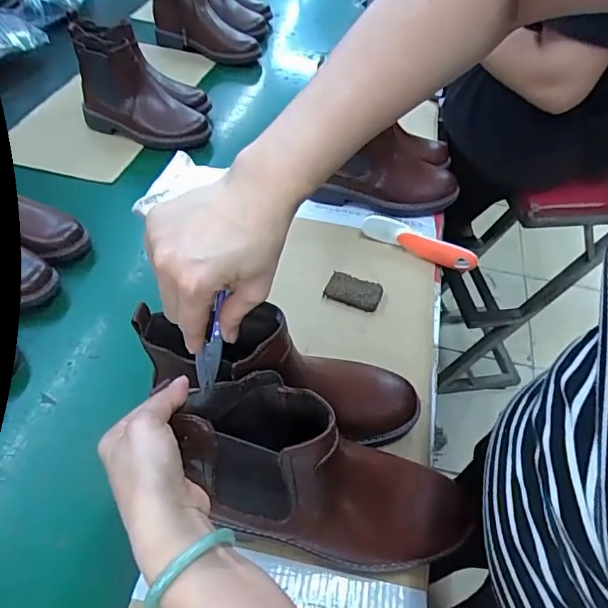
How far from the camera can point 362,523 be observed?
1.372ft

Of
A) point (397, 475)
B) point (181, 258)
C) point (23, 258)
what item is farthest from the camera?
point (23, 258)

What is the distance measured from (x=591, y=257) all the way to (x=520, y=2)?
2.914 feet

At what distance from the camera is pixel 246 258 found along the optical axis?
11.62 inches

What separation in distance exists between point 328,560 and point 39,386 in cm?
37.9

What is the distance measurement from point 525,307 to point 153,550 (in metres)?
1.080

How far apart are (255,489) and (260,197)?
0.229 meters

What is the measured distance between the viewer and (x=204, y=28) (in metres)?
1.077

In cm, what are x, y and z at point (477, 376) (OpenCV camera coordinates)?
(51.4, 21.3, 144.3)

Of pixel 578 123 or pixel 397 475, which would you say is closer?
pixel 397 475

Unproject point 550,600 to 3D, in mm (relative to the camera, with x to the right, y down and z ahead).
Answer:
(149, 180, 296)

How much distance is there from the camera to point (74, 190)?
0.766m

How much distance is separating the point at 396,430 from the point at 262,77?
2.890 feet

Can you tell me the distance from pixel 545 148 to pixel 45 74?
38.91 inches

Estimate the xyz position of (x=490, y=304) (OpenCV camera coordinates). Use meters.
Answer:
(0.452, 0.001, 1.182)

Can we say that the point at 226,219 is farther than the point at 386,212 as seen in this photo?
No

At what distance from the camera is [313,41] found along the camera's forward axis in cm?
122.3

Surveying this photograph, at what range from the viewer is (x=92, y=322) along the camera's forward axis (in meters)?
0.636

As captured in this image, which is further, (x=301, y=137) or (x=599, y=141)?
(x=599, y=141)

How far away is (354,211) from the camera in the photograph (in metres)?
0.742

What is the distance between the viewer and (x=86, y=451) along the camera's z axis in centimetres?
52.2

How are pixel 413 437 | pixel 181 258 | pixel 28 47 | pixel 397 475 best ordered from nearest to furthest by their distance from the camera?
1. pixel 181 258
2. pixel 397 475
3. pixel 413 437
4. pixel 28 47

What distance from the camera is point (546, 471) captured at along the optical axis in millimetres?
287
